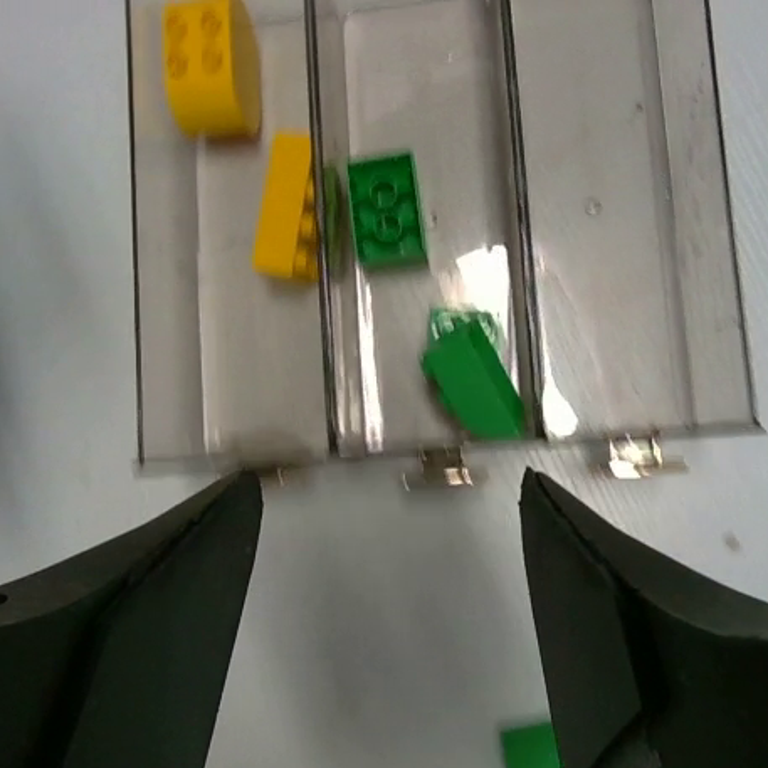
The left/right displacement of the green brick seen at column 385, row 197 relative to the tool tip is 1 cm to the left.
The left/right displacement of the yellow brick seen at column 209, row 37 relative to the tool tip is 9 cm to the left.
